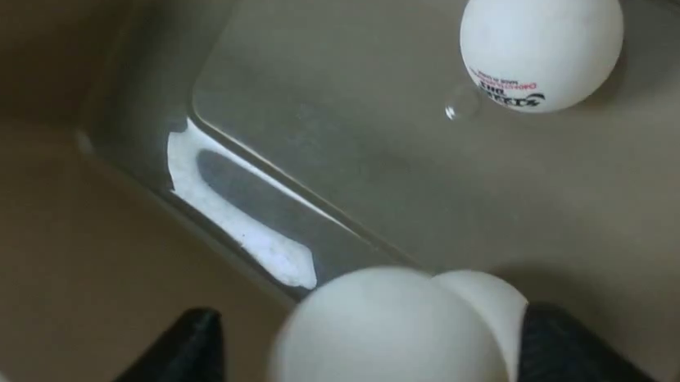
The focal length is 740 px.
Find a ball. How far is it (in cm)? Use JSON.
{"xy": [543, 24], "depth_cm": 16.7}
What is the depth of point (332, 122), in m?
0.227
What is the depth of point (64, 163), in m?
0.249
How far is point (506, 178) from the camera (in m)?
0.207
